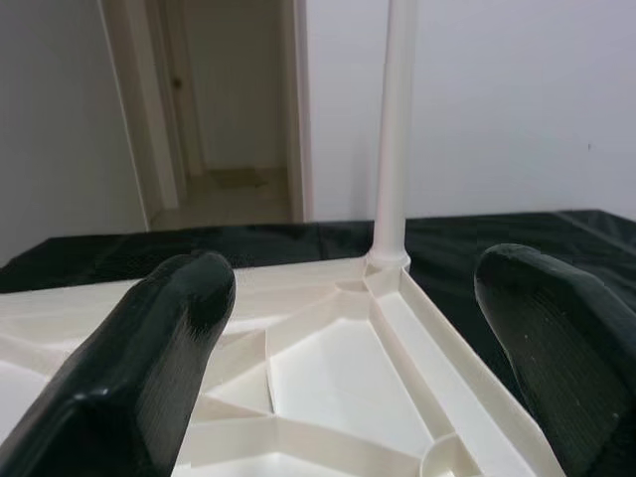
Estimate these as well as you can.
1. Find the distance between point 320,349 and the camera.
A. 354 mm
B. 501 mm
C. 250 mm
A
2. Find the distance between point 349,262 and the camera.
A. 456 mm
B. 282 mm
A
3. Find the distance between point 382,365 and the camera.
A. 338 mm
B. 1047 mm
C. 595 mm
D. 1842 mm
A
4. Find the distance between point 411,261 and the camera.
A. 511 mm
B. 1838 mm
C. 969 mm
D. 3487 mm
A
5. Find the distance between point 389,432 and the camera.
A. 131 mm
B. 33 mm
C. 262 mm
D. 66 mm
C
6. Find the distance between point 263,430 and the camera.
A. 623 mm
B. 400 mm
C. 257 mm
C
